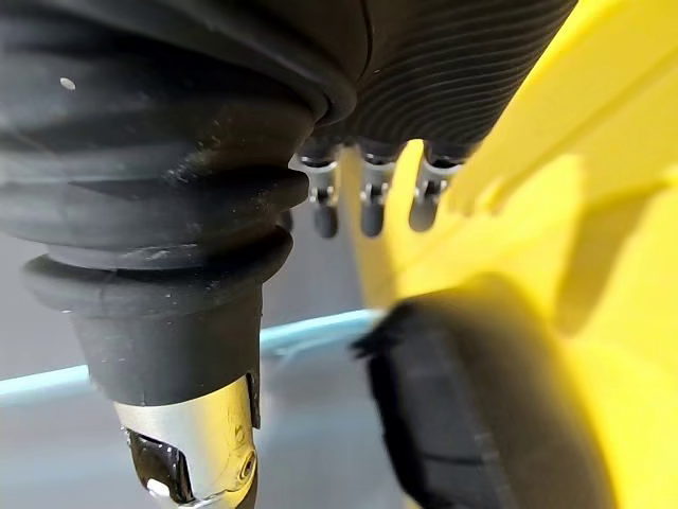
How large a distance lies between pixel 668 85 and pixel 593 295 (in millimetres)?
86

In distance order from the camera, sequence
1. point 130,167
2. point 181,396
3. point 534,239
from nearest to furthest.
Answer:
point 130,167, point 181,396, point 534,239

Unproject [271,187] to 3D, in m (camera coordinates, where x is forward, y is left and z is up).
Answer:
(0.061, 0.011, 0.016)

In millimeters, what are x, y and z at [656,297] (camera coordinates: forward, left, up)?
(124, -126, -10)

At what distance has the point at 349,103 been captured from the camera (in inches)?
2.68

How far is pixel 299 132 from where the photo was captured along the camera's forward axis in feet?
0.207

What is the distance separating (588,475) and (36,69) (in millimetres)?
229

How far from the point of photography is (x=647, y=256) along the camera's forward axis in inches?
4.96

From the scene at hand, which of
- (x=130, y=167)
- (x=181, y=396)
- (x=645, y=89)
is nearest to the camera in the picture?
(x=130, y=167)

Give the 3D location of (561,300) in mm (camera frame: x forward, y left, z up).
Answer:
(161, -115, -15)

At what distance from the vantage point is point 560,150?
0.155 metres

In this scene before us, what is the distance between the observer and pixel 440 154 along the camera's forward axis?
0.117m

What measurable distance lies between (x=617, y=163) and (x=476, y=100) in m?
0.096

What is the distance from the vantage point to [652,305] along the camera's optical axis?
0.126m

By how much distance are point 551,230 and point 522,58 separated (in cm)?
11.7

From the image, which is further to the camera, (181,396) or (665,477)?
(665,477)

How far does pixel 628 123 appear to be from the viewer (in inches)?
5.04

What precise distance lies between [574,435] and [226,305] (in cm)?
18.4

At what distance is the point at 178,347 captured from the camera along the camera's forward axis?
63mm

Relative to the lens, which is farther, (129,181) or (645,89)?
(645,89)

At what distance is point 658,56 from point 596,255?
0.258ft

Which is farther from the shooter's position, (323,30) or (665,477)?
(665,477)

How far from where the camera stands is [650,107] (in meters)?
0.120
